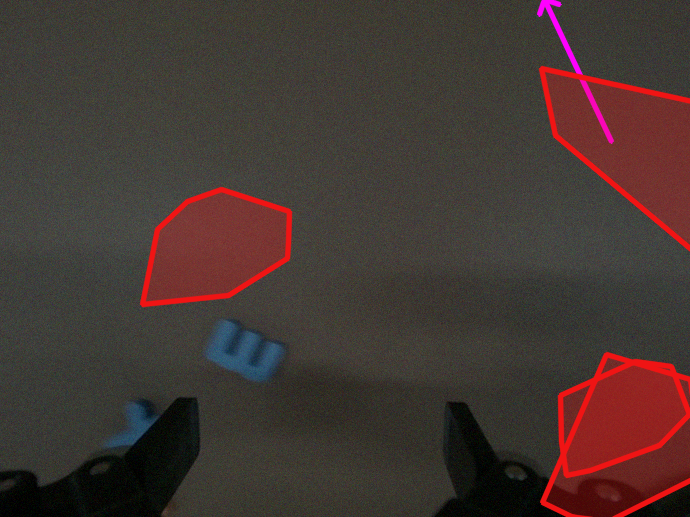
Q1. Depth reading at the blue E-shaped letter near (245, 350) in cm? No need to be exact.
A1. 23

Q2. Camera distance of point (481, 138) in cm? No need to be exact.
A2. 23

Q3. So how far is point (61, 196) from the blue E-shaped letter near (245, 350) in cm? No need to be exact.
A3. 14

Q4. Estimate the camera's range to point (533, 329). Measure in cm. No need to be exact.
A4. 23

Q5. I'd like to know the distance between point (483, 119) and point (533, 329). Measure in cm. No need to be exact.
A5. 12

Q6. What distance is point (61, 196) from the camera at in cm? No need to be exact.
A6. 23

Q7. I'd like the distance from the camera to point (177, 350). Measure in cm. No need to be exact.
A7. 23

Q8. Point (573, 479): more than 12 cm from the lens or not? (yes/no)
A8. Yes.

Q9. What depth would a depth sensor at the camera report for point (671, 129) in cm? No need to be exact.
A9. 23

